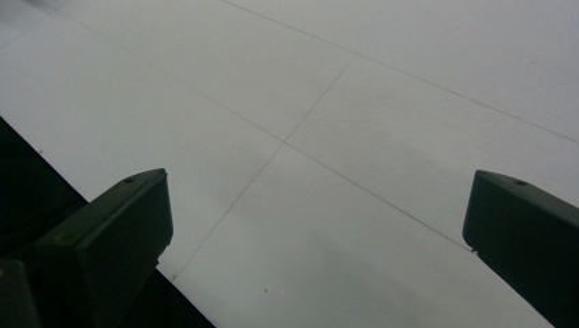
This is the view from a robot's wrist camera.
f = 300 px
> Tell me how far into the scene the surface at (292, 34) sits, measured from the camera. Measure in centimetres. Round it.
approx. 25 cm
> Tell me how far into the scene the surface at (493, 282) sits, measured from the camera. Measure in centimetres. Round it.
approx. 15 cm
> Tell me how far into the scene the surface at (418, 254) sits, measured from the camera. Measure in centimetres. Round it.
approx. 16 cm
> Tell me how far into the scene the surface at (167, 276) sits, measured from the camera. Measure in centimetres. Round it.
approx. 17 cm
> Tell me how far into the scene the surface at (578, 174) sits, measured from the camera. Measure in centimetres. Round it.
approx. 17 cm
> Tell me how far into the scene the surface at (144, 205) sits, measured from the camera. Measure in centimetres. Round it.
approx. 8 cm
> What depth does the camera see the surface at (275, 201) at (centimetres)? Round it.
approx. 18 cm
